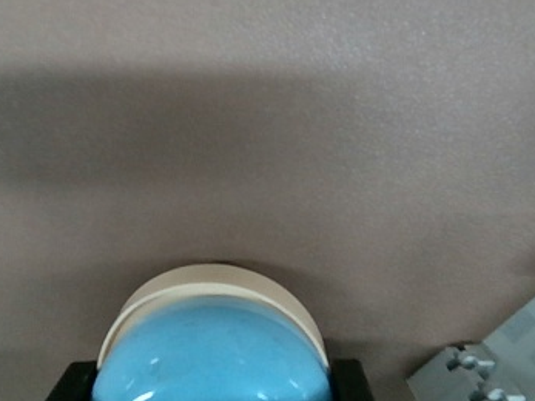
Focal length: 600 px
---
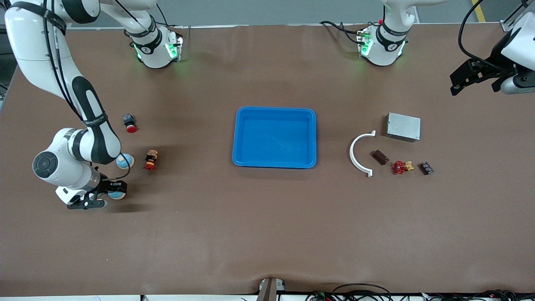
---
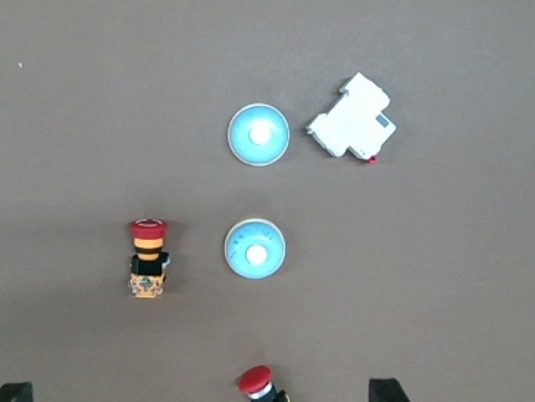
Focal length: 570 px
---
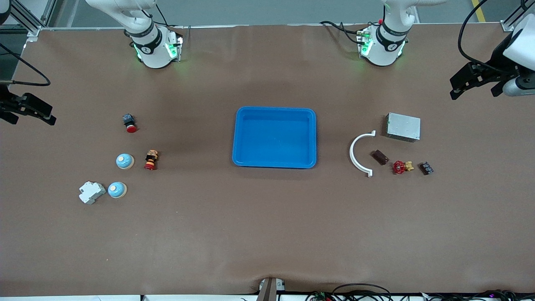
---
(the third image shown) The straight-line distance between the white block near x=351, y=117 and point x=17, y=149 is 349 mm.
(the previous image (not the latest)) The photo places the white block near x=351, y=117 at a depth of 567 mm.
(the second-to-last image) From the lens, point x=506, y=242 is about 625 mm away.
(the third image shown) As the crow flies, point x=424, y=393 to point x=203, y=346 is 247 mm.
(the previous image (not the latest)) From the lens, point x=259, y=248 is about 571 mm away.
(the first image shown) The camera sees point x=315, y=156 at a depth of 156 mm.
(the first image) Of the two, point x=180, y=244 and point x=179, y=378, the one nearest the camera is point x=179, y=378.
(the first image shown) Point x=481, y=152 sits 157 mm from the camera.
